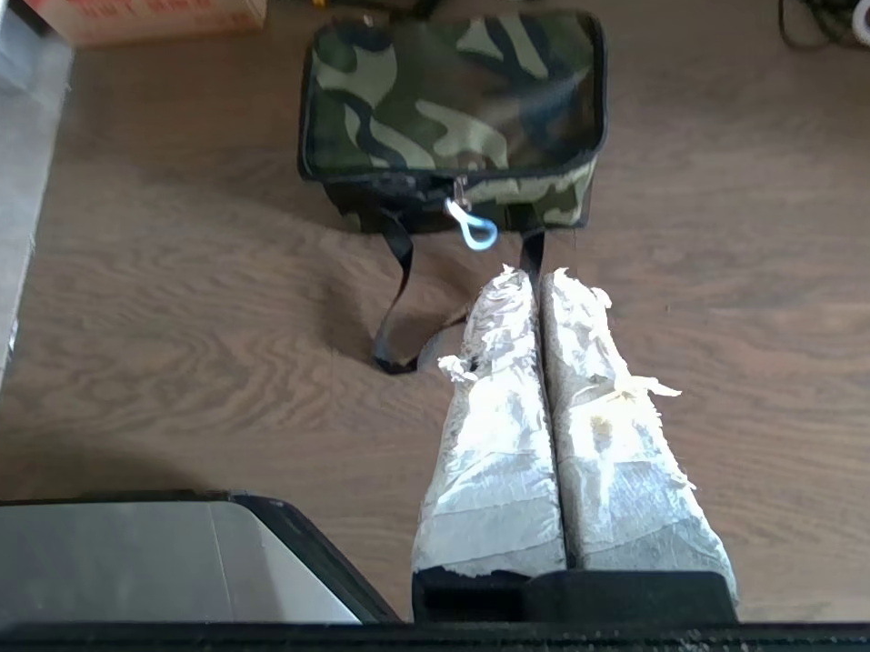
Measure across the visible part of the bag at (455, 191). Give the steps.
True size ≈ 27.9 cm
Edges: (328, 198), (591, 184)
Size in pixels = √((591 − 328)² + (198 − 184)²) = 263 px
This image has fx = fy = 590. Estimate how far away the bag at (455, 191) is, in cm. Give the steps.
Distance = focal length × true size / size in pixels = 590 × 27.9 / 263 = 62.6 cm
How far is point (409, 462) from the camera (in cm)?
66.7
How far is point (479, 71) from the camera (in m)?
0.596
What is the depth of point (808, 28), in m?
0.763
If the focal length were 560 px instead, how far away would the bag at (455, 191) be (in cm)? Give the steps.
Distance = focal length × true size / size in pixels = 560 × 27.9 / 263 = 59.4 cm
